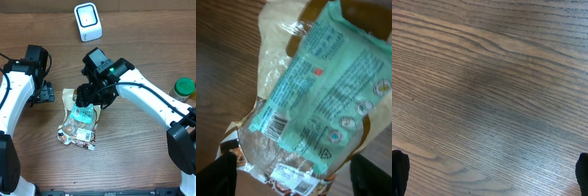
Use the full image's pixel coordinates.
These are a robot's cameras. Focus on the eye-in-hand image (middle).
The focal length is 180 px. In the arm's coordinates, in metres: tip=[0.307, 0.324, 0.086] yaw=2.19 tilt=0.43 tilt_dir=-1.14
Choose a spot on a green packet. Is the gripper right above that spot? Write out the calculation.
Green packet: pixel (334, 89)
Where the gripper would land: (326, 119)
Gap right in the picture ~ 0.005 m
Gap up in the picture ~ 0.026 m
Picture right, in the arm's axes = (cos(yaw), sin(yaw)) = (cos(2.19), sin(2.19)) = (-0.580, 0.814)
Picture up, in the arm's axes = (-sin(yaw), cos(yaw)) = (-0.814, -0.580)
Move = gap right * picture right + gap up * picture up = 0.005 * (-0.580, 0.814) + 0.026 * (-0.814, -0.580) = (-0.024, -0.011) m
New position = tip + move = (0.307, 0.324) + (-0.024, -0.011) = (0.283, 0.313) m
Length of the move = sqrt((-0.024)**2 + (-0.011)**2) = 0.026 m
Lined up (within 0.02 m)? 0.026 >= 0.02, so no
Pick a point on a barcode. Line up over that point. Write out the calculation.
Barcode: pixel (271, 124)
Where the gripper would land: (326, 119)
Gap right in the picture ~ -0.040 m
Gap up in the picture ~ -0.005 m
Picture right, in the arm's axes = (cos(yaw), sin(yaw)) = (cos(2.19), sin(2.19)) = (-0.580, 0.814)
Picture up, in the arm's axes = (-sin(yaw), cos(yaw)) = (-0.814, -0.580)
Move = gap right * picture right + gap up * picture up = -0.040 * (-0.580, 0.814) + (-0.005) * (-0.814, -0.580) = (0.027, -0.030) m
New position = tip + move = (0.307, 0.324) + (0.027, -0.030) = (0.334, 0.294) m
Length of the move = sqrt(0.027**2 + (-0.030)**2) = 0.040 m
Lined up before moving (within 0.02 m)? 0.040 >= 0.02, so no
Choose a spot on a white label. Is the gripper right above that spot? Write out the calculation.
White label: pixel (299, 182)
Where the gripper would land: (326, 119)
Gap right in the picture ~ -0.028 m
Gap up in the picture ~ -0.088 m
Picture right, in the arm's axes = (cos(yaw), sin(yaw)) = (cos(2.19), sin(2.19)) = (-0.580, 0.814)
Picture up, in the arm's axes = (-sin(yaw), cos(yaw)) = (-0.814, -0.580)
Move = gap right * picture right + gap up * picture up = -0.028 * (-0.580, 0.814) + (-0.088) * (-0.814, -0.580) = (0.088, 0.028) m
New position = tip + move = (0.307, 0.324) + (0.088, 0.028) = (0.395, 0.352) m
Length of the move = sqrt(0.088**2 + 0.028**2) = 0.092 m
Lined up (within 0.02 m)? 0.092 >= 0.02, so no
